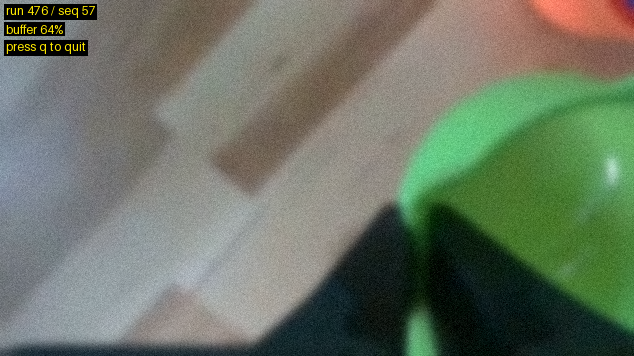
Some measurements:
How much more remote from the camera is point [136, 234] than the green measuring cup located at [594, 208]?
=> The depth gap between the green measuring cup located at [594, 208] and the farther point [136, 234] is 7.3 centimeters.
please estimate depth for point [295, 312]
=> The depth of point [295, 312] is 6.7 centimeters.
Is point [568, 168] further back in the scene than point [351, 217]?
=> no
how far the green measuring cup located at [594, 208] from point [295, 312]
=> The green measuring cup located at [594, 208] and point [295, 312] are 8.8 centimeters apart.
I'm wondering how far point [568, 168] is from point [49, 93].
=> A string stretched from point [49, 93] to point [568, 168] would measure 15.3 centimeters.
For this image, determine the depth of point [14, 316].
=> The distance from the camera to point [14, 316] comes out to 19.8 centimeters.
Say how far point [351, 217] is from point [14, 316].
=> In the real scene, point [351, 217] and point [14, 316] are separated by 11.6 centimeters, point to point.
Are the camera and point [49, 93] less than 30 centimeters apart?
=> yes
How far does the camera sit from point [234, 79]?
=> From the lens, point [234, 79] is about 19.0 centimeters away.
